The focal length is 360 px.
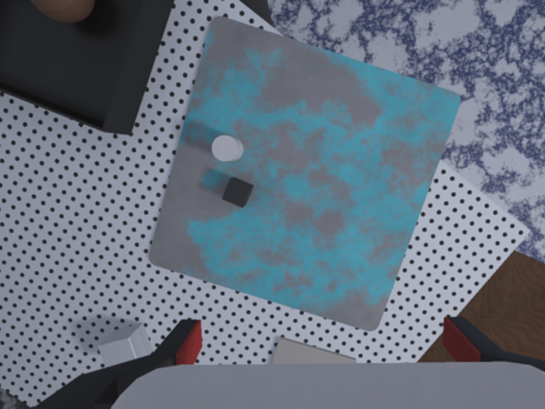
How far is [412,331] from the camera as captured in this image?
48.1 cm

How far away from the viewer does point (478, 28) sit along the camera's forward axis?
39.08 inches

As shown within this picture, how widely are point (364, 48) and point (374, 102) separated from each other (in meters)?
0.678

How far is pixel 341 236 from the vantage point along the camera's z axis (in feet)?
1.538

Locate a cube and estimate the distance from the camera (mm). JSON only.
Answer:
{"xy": [238, 192], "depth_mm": 444}

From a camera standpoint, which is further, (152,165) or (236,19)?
(152,165)

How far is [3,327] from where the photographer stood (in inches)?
20.73

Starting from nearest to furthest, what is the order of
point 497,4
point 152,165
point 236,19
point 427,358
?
point 236,19, point 152,165, point 427,358, point 497,4

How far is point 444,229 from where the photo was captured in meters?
0.459

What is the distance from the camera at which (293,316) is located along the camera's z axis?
49.1 centimetres

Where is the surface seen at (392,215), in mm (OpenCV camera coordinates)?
(155, 14, 460)

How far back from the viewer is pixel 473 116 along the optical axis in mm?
1024

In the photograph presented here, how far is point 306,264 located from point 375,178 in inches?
5.65

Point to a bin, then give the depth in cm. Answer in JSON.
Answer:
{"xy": [56, 54], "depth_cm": 46.7}

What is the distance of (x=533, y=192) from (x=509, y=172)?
0.095 meters

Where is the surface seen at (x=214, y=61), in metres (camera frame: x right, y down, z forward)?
(-0.071, -0.176, 0.453)

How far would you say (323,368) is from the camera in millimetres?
80

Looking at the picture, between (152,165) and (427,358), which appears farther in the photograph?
(427,358)

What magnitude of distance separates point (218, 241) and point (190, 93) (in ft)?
0.631

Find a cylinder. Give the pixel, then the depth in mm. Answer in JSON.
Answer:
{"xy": [226, 148], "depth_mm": 423}
